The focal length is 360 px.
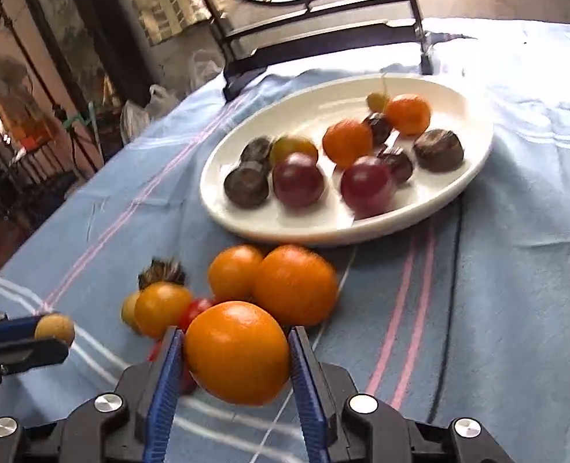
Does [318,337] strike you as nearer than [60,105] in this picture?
Yes

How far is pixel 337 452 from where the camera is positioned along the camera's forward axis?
0.223 ft

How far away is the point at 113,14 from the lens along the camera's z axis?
4.362 feet

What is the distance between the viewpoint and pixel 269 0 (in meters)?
0.502

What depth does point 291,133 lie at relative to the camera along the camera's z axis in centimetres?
38.0

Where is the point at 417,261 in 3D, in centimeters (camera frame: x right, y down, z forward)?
(8.2, 1.8, 21.0)

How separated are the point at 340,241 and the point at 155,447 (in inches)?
6.45

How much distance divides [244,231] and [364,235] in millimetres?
79

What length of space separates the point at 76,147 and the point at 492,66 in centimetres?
238.9

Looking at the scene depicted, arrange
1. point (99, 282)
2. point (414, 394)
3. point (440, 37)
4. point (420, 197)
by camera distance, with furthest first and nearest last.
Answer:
point (440, 37)
point (99, 282)
point (420, 197)
point (414, 394)

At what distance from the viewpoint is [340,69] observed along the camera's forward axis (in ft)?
1.753

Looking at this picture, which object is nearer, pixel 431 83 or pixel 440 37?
pixel 431 83

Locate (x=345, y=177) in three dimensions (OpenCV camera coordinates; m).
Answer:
(0.041, -0.036, 0.233)

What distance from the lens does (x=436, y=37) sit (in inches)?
20.88

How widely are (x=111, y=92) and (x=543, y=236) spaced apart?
72.45 inches

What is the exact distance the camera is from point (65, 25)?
1353 millimetres

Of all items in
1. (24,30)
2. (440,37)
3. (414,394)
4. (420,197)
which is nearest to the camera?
(414,394)

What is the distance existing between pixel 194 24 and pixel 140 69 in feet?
1.682

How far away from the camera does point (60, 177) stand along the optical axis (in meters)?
2.692

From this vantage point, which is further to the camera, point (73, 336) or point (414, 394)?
point (73, 336)

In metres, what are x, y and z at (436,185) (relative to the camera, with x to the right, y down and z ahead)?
(0.112, -0.034, 0.243)

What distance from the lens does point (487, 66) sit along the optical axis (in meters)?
0.399

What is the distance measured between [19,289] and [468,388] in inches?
17.92
